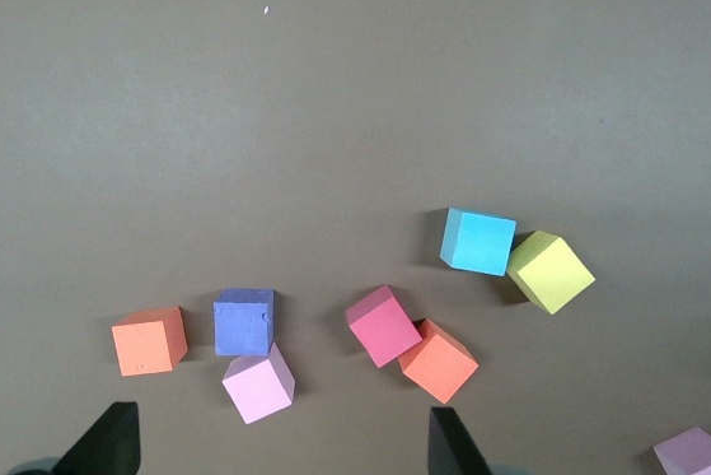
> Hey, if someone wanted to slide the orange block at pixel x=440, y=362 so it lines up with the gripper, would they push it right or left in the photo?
left
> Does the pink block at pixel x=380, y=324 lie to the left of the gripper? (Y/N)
N
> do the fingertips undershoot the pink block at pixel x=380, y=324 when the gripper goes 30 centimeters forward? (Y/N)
Y
